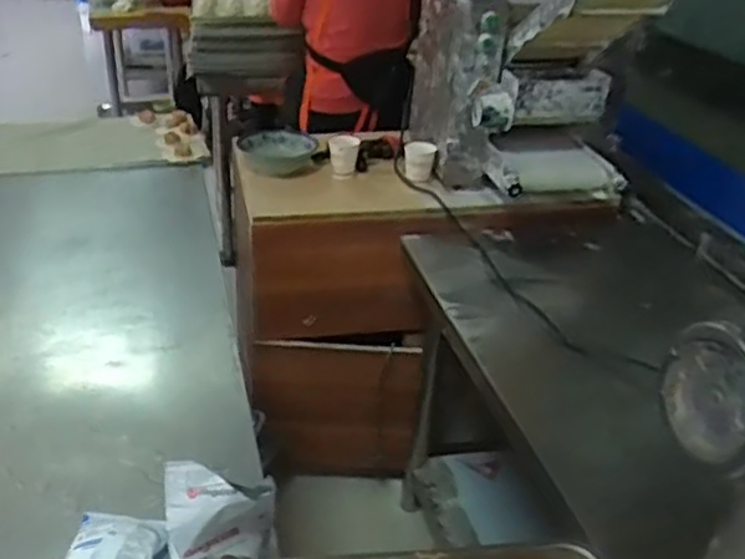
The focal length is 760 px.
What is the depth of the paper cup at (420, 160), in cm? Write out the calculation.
Endpoints: (420, 141), (420, 184)
Actual size ≈ 10.3 cm
Size in the image = 184 - 141 = 43 px
Distance = focal length × actual size / size in the image = 760 × 10.3 / 43 = 182.0 cm
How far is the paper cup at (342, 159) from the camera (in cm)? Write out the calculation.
Endpoints: (344, 134), (344, 177)
Actual size ≈ 10.7 cm
Size in the image = 177 - 134 = 43 px
Distance = focal length × actual size / size in the image = 760 × 10.7 / 43 = 189.1 cm
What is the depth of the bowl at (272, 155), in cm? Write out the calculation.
Endpoints: (237, 147), (318, 147)
Actual size ≈ 20.3 cm
Size in the image = 318 - 237 = 81 px
Distance = focal length × actual size / size in the image = 760 × 20.3 / 81 = 190.5 cm
